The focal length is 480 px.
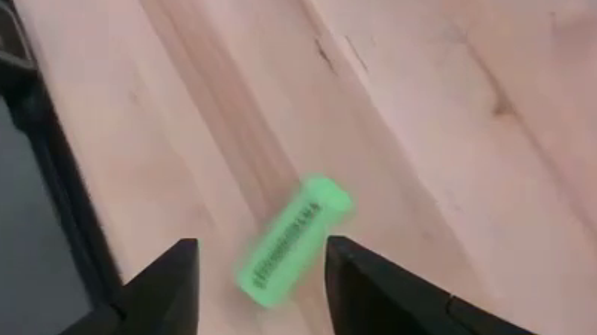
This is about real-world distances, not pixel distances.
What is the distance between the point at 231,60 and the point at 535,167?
0.137 metres

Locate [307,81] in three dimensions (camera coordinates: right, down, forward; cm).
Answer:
(0.3, -3.9, 22.5)

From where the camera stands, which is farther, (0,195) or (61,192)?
(0,195)

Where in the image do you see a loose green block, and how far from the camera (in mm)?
[291,240], 203 mm

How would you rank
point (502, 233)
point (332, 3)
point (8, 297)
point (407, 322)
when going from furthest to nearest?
point (8, 297)
point (332, 3)
point (502, 233)
point (407, 322)

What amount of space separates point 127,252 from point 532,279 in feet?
0.563

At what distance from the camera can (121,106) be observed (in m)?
0.237

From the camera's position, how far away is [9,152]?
3.929 ft

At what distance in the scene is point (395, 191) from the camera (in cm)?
21.0

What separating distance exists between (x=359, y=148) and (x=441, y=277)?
0.062m

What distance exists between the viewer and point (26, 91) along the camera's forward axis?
242mm

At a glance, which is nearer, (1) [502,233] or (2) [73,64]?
(1) [502,233]

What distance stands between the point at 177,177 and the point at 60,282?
1.071 meters

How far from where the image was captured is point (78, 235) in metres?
0.228

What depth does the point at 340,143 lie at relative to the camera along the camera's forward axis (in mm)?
217

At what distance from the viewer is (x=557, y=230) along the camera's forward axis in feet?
0.654

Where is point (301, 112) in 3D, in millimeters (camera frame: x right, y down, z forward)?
(0, -25, 222)

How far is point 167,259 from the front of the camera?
89 millimetres
